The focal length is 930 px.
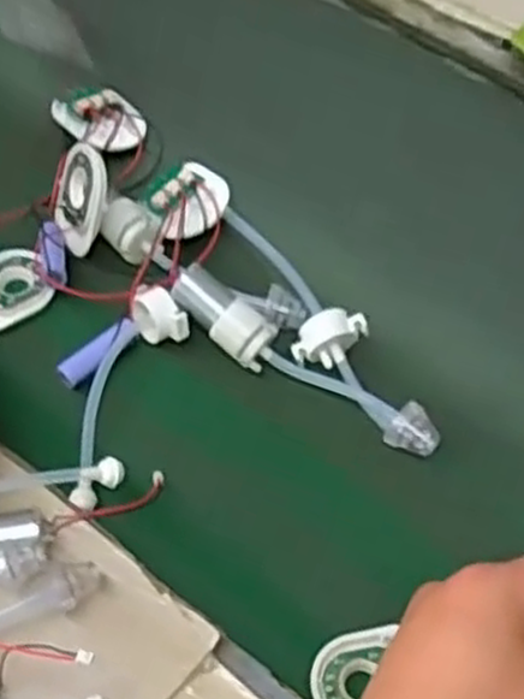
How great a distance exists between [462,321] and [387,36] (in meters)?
0.196

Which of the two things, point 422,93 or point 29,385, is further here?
point 422,93

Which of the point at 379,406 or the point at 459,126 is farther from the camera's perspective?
the point at 459,126

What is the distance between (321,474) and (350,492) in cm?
1.8

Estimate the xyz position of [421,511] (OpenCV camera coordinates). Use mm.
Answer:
(85, 88, 503)

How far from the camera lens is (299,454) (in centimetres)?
50.2

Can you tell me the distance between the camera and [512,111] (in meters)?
0.685

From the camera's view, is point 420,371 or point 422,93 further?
point 422,93

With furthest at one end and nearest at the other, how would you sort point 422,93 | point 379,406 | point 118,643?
1. point 422,93
2. point 379,406
3. point 118,643

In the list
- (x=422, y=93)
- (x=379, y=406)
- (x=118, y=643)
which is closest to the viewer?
(x=118, y=643)

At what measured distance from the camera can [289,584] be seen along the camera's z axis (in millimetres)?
488

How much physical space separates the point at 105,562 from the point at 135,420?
0.295ft

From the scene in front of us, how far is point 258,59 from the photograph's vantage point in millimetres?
644

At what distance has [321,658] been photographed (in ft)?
1.380

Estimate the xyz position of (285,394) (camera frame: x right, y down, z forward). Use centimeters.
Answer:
(1.2, 2.6, 50.9)

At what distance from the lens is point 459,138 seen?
0.686 meters

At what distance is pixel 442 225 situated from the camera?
2.281 ft

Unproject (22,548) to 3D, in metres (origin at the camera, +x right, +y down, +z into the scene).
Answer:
(-0.111, 0.091, 0.413)

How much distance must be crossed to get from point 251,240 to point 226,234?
0.015 meters

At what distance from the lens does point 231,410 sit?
50.3cm

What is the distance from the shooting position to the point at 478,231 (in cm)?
69.9

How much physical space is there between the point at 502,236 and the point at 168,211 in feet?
0.848

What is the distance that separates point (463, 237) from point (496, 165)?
5.0 cm
